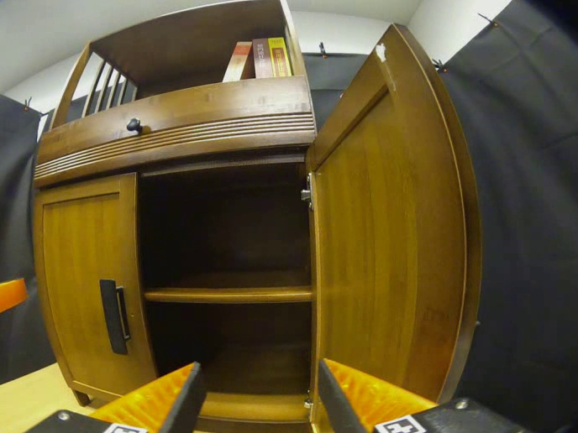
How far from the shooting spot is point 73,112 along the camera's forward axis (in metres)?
0.897

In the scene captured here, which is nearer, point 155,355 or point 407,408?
point 407,408

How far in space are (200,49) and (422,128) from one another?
0.848 metres

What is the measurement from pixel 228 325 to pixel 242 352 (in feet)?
0.346

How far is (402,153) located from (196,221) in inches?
27.98

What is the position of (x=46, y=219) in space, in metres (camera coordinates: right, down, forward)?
(-0.469, -0.008, 0.366)

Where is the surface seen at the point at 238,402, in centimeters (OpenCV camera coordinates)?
(-9.1, 44.0, 42.7)

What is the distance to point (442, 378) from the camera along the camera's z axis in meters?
0.090

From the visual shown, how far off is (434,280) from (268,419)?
497mm

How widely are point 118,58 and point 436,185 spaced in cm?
96.9

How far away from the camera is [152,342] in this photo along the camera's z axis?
36.4 centimetres

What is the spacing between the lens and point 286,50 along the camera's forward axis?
558mm

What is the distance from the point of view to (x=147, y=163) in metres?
0.377

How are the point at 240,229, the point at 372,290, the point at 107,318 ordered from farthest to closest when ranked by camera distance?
the point at 240,229 → the point at 107,318 → the point at 372,290

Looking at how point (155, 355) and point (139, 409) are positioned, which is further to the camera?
point (155, 355)

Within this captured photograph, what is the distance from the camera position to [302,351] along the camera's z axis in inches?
27.22

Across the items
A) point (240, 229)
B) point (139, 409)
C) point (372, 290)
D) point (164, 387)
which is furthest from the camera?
point (240, 229)

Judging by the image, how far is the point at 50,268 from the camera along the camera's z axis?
1.176 feet

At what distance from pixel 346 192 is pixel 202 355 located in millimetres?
707

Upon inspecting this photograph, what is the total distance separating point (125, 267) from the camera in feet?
1.203

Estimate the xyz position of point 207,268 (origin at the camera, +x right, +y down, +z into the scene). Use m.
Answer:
(-0.237, 0.170, 0.740)

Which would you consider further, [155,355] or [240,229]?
[240,229]

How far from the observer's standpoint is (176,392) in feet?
0.311
